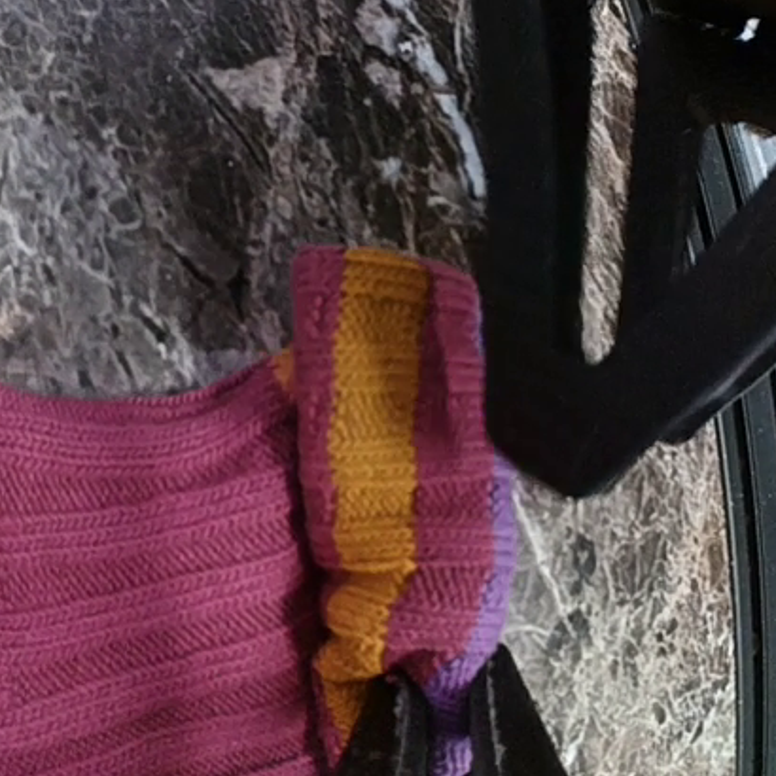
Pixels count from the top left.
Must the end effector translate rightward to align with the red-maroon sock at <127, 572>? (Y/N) N
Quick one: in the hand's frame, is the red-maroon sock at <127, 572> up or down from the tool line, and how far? In the end effector frame, the vertical misalignment between the approach axis and the red-maroon sock at <127, 572> is 27 mm up.
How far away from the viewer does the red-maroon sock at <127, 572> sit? The distance from the camera to the red-maroon sock at <127, 572> is 76 mm.
